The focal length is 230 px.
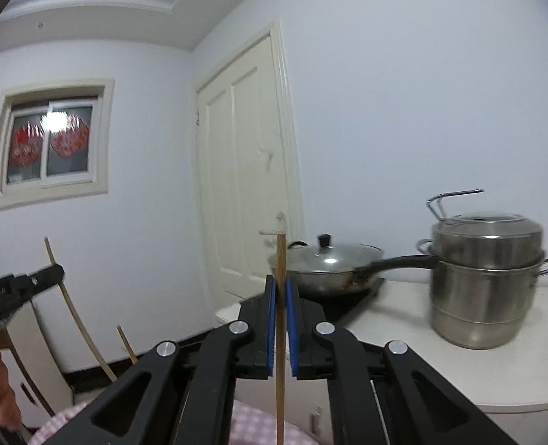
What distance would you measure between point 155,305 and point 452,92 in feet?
6.421

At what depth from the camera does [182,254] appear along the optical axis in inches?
63.11

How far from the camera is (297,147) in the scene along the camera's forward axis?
959 millimetres

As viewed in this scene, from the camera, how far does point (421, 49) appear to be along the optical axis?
503mm

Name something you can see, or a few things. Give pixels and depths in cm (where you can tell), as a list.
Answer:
- lidded steel wok (326, 266): 51.3 cm
- single upright chopstick (280, 339)
- window (50, 142)
- white worktop (451, 370): 24.1 cm
- stacked steel steamer pot (482, 283)

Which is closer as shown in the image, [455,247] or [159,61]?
[455,247]

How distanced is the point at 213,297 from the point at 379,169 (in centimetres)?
149.4

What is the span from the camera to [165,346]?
0.064m

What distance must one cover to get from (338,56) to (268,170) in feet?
2.039

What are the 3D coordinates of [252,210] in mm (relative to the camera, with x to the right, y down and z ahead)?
(-109, -63, 1218)

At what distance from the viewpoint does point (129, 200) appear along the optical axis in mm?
1351

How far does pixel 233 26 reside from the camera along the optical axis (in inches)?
47.10

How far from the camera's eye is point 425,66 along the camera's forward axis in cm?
51.7

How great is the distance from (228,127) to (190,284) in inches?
44.91

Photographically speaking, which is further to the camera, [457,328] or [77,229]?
[77,229]

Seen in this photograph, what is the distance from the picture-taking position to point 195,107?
1583mm

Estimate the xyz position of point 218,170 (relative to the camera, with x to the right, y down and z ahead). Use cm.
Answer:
(-34.7, -32.4, 142.5)

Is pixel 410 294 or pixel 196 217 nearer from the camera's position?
pixel 410 294
